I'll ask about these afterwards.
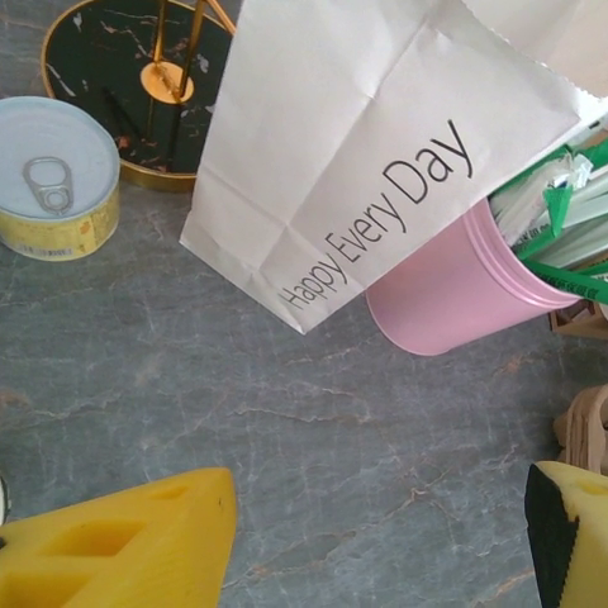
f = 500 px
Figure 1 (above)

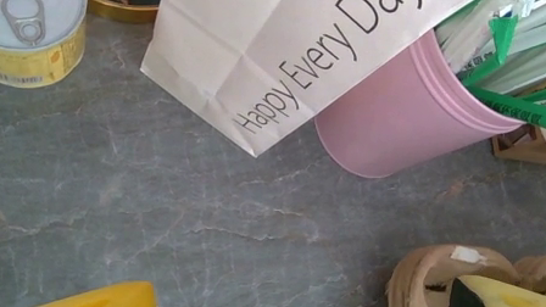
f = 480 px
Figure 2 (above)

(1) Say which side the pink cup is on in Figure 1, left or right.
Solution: right
